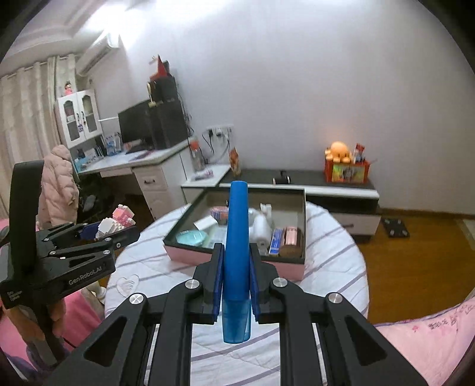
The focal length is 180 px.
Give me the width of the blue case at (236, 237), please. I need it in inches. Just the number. 0.6
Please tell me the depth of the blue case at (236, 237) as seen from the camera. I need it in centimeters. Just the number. 11.4
